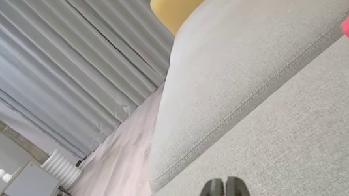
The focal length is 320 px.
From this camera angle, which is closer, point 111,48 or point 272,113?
point 272,113

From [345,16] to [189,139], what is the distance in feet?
1.115

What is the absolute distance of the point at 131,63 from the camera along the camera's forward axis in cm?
381.4

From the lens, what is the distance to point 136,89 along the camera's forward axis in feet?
12.753

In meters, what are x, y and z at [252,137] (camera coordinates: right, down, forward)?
(0.083, 0.041, 0.337)

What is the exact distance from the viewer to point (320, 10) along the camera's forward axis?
1.892 feet

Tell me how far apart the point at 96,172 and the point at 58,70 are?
1.442 m

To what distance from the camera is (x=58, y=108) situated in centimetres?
399.1

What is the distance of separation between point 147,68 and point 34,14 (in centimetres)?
122.8

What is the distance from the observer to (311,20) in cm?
57.3

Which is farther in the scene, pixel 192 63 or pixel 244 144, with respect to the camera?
pixel 192 63

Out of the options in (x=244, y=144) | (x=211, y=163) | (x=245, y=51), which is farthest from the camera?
(x=245, y=51)

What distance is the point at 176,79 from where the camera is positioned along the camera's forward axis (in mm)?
1065

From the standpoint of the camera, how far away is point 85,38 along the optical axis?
3773mm

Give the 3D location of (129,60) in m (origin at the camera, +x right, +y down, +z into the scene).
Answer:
(-0.481, -0.399, 3.810)

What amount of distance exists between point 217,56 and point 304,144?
592mm

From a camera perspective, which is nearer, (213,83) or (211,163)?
(211,163)

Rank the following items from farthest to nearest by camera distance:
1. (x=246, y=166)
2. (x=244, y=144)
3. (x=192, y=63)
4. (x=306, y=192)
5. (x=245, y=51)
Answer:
(x=192, y=63) → (x=245, y=51) → (x=244, y=144) → (x=246, y=166) → (x=306, y=192)

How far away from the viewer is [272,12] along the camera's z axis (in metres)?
0.749

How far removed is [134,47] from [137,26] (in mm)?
227

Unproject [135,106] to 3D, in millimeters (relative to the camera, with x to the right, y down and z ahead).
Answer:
(-443, 117, 3941)

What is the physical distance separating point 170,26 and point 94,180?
4.775 feet

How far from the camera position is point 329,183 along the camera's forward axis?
195 millimetres
